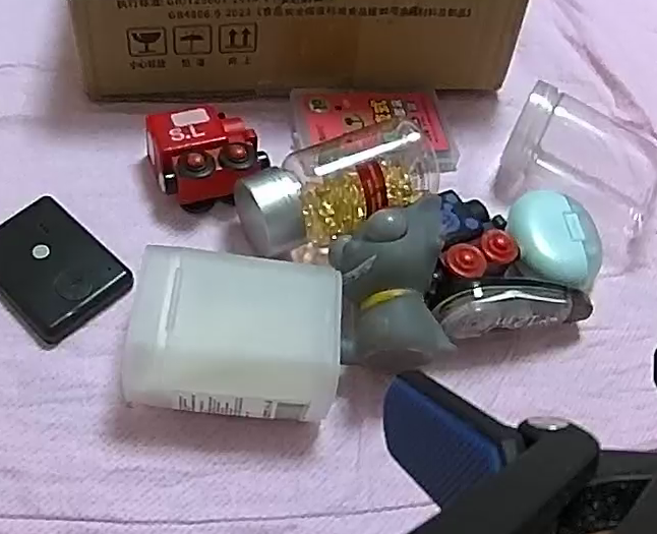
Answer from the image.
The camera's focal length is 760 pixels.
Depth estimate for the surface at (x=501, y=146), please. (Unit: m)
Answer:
0.427 m
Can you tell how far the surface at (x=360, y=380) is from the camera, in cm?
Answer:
32.9 cm
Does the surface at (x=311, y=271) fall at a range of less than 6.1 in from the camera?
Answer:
no
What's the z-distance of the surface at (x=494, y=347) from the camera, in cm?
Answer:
35.0 cm
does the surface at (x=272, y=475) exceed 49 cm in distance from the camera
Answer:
no
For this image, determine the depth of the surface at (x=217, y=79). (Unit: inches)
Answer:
15.8 in
